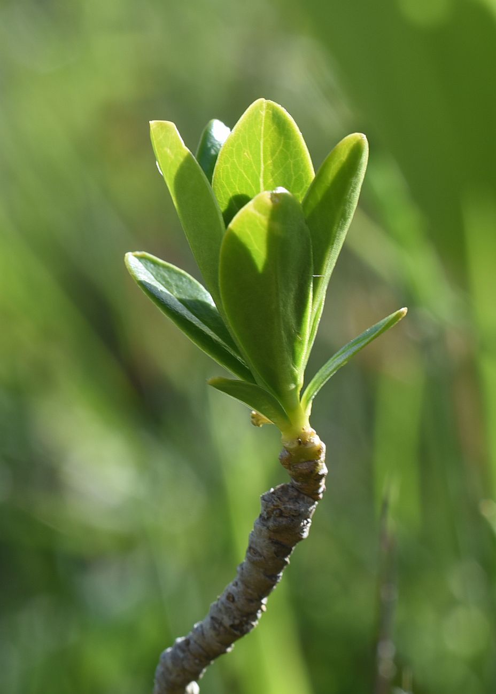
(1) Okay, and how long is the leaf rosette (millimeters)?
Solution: 50 millimetres
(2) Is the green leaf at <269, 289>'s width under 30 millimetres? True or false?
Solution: true
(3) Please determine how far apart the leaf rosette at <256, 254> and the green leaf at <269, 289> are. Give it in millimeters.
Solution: 6 millimetres
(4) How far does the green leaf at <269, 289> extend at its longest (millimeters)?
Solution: 32 millimetres
